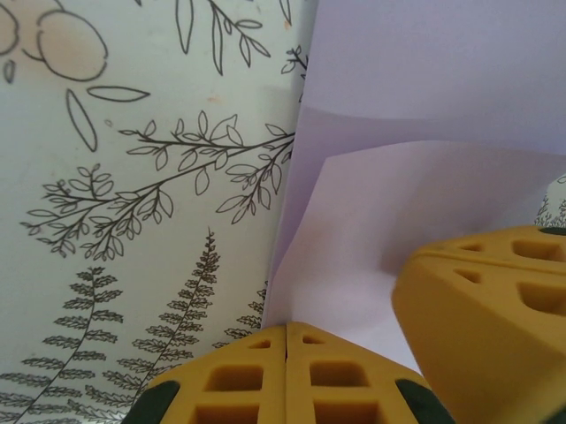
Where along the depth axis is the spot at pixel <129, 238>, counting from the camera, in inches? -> 2.6 in
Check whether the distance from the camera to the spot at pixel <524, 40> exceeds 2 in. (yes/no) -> Yes
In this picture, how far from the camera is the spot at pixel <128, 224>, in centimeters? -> 6.5 cm
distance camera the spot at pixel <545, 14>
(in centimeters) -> 8.3 cm
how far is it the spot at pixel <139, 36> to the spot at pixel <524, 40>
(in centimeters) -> 8.9 cm
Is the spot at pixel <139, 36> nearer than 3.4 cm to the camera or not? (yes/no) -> No
